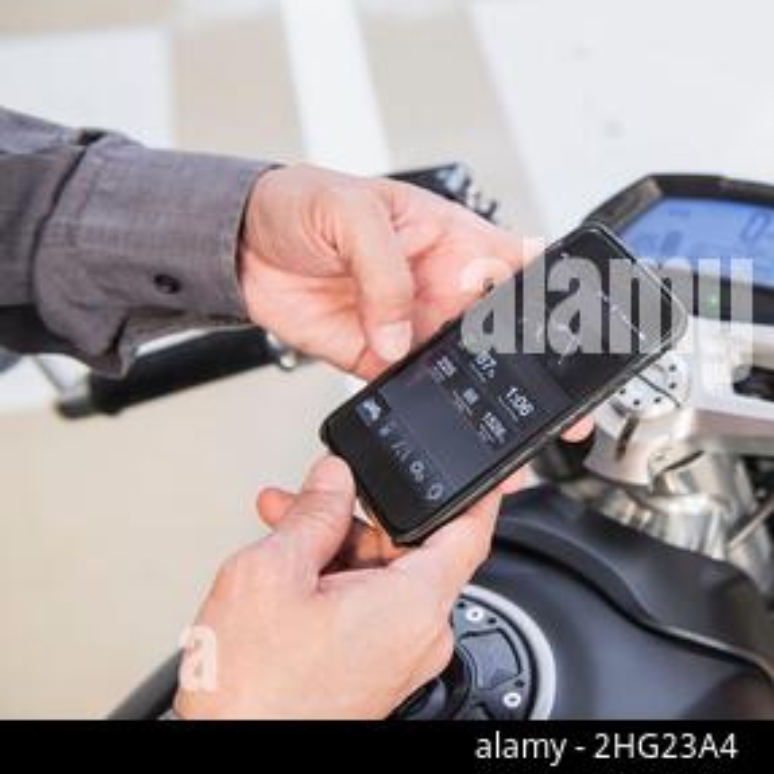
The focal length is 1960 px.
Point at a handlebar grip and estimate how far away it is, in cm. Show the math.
Position in the image: (173, 370)
Edges: (60, 408), (271, 341)
Span in the image = √((271 − 60)² + (408 − 341)²) = 221 px
Real span ≈ 12.0 cm
Depth = focal length × real span / span in the image = 1960 × 12.0 / 221 = 106.4 cm
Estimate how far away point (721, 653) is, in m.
0.887
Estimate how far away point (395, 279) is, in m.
0.918
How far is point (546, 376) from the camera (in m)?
0.881
